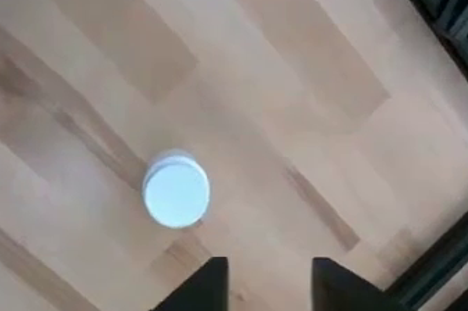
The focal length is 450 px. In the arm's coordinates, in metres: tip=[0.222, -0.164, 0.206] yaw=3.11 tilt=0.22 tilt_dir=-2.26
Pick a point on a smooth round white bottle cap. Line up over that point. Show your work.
Smooth round white bottle cap: pixel (177, 181)
Going straight down, the gripper lands at: (211, 171)
Gap right in the picture ≈ -0.024 m
Gap up in the picture ≈ 0.004 m
Picture right, in the arm's axes = (cos(yaw), sin(yaw)) = (cos(3.11), sin(3.11)) = (-1.000, 0.032)
Picture up, in the arm's axes = (-sin(yaw), cos(yaw)) = (-0.032, -1.000)
Move = gap right · picture right + gap up · picture up = -0.024 · (-1.000, 0.032) + 0.004 · (-0.032, -1.000) = (0.024, -0.005) m
New position = tip + move = (0.222, -0.164) + (0.024, -0.005) = (0.246, -0.169) m
Length of the move = √(0.024² + (-0.005)²) = 0.025 m
Already lined up (within 0.02 m)? 0.025 ≥ 0.02, so no
